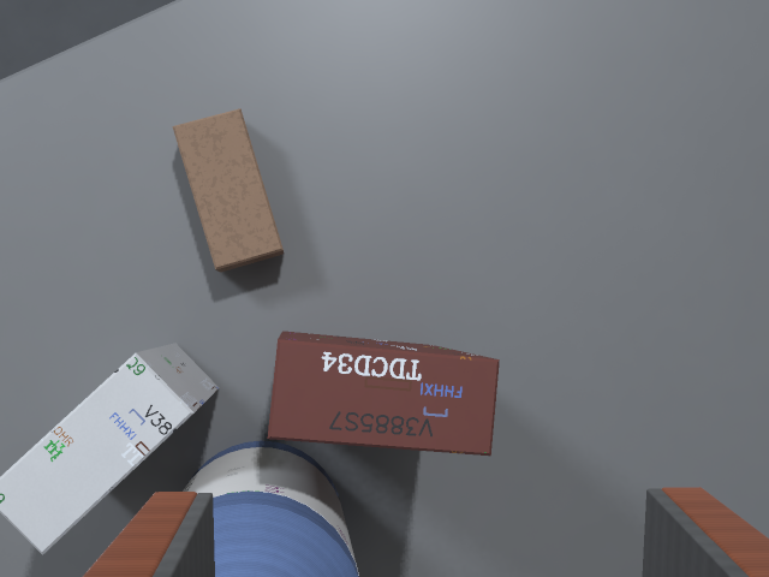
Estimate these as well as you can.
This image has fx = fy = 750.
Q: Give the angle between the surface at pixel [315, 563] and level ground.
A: 55°
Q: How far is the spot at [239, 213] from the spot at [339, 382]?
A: 10 centimetres
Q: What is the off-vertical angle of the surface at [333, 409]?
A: 90°
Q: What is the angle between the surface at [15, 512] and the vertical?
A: 89°
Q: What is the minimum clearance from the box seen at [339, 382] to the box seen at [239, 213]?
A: 3 centimetres
